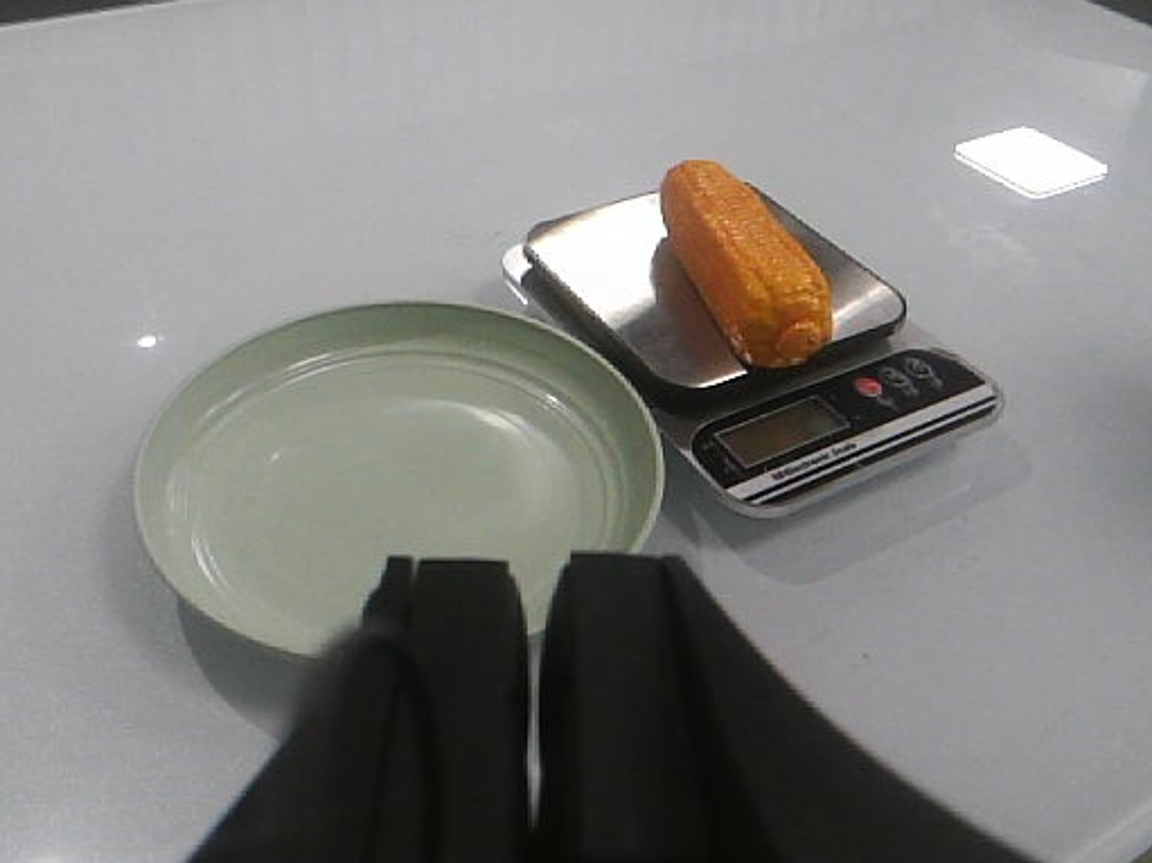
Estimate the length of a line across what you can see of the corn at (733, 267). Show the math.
True size ≈ 4.4 cm
Opposite edges: (698, 289), (791, 233)
Size in the image = √((791 − 698)² + (289 − 233)²) = 109 px
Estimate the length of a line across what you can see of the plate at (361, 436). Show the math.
True size ≈ 19.3 cm
Opposite edges: (135, 499), (658, 447)
Size in the image = √((658 − 135)² + (499 − 447)²) = 526 px
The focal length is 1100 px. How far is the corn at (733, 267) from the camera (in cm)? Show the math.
Depth = focal length × true size / size in the image = 1100 × 4.4 / 109 = 44.4 cm
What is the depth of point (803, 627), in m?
0.401
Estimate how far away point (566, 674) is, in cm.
9.5
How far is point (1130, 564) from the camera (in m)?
0.432
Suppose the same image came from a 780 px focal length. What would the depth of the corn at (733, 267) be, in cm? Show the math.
Depth = focal length × true size / size in the image = 780 × 4.4 / 109 = 31.5 cm
